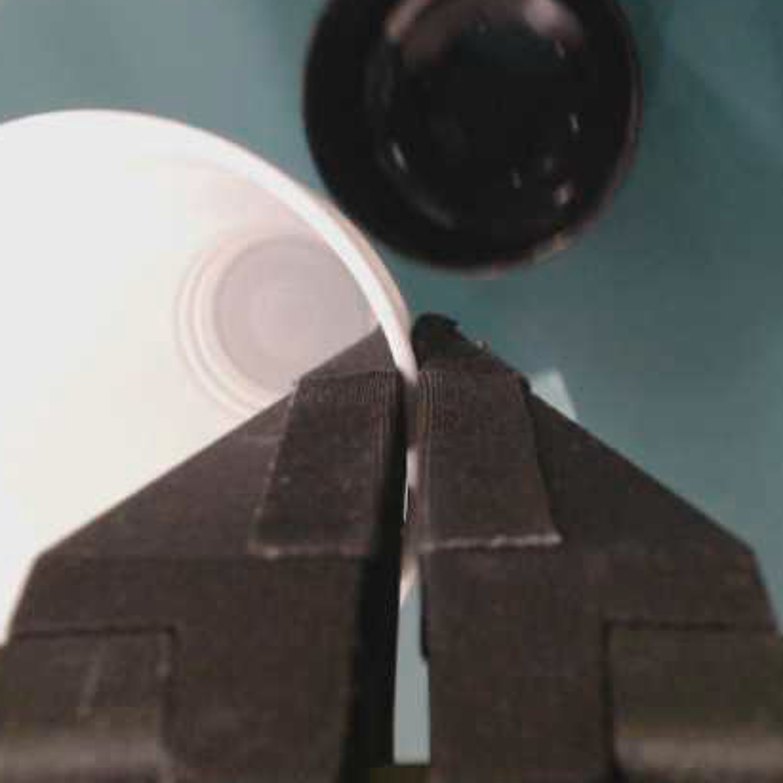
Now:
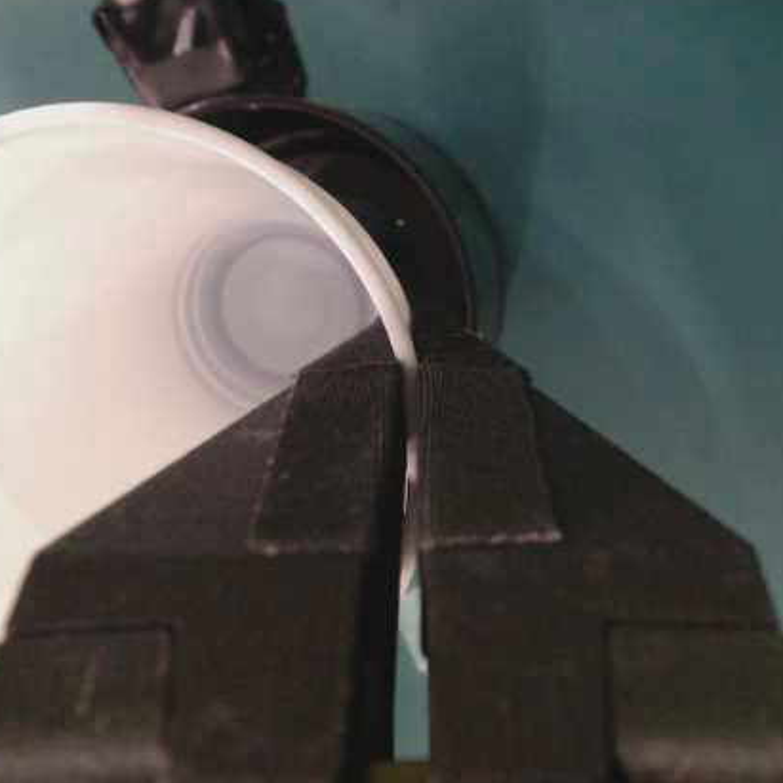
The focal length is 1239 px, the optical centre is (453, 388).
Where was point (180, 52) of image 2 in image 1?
out of view
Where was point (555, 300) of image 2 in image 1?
[690, 137]
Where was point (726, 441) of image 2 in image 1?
out of view
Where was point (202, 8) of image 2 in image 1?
out of view
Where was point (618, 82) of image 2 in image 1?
out of view
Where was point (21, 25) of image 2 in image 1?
out of view
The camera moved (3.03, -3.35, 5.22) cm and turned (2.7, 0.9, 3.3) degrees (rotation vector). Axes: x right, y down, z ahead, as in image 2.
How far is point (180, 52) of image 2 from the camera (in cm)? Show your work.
Same point in image 1: out of view, so can't triangulate
Estimated depth ≈ 20.2 cm
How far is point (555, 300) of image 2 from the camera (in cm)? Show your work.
Same point in image 1: (690, 137)
Lens distortion: small
Without the rotation = (690, 137) rotated by (-2.7, -0.9, -3.3) degrees = (655, 185)
Shift in y = 185 − 300 = -115 px
Pixels from centre = 185 − 388 = -203 px
Depth = (focal length × move down − pixels from centre × move ahead) ÷ shift = (1239 × (-3.35) − (-203) × 5.22) ÷ (-115) = (-4150.65 − (-1059.66)) ÷ (-115) = -3090.99 ÷ (-115) = 26.9 cm
